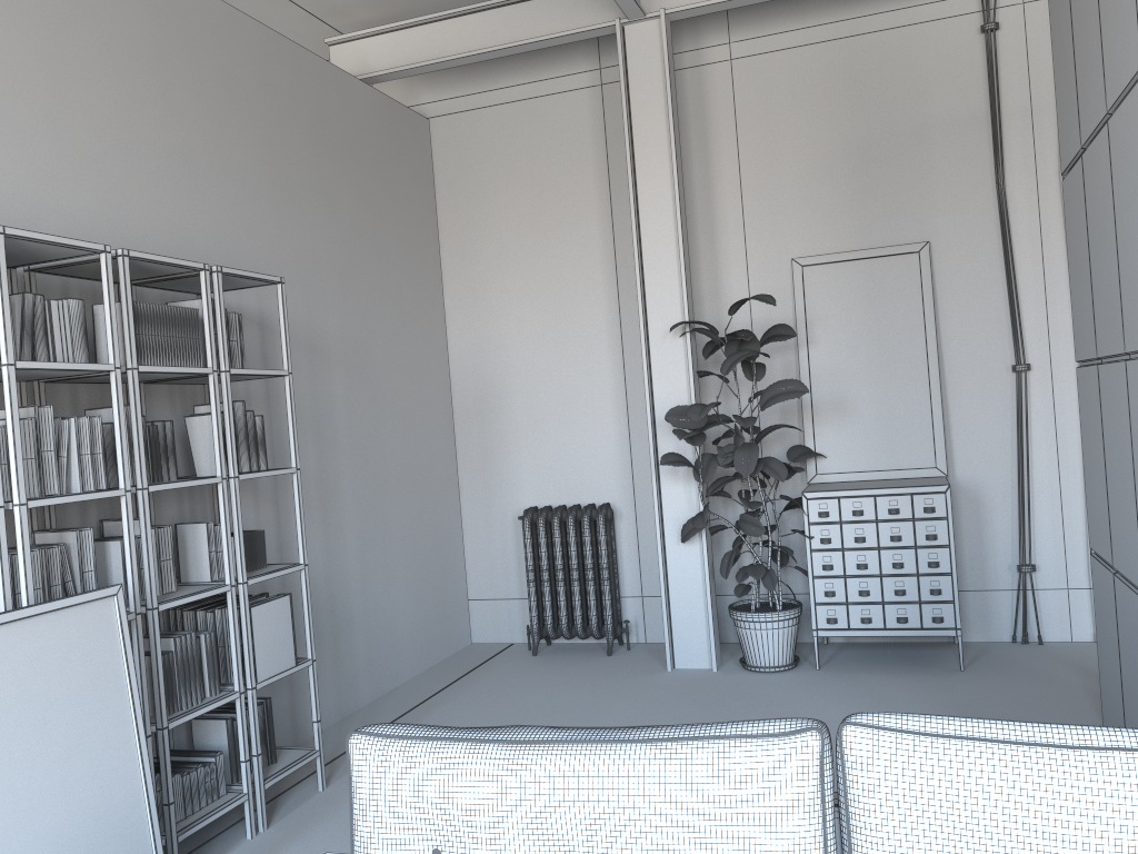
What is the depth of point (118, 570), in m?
3.623
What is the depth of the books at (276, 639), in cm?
411.8
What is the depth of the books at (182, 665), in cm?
373.7
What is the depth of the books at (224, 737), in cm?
410.3
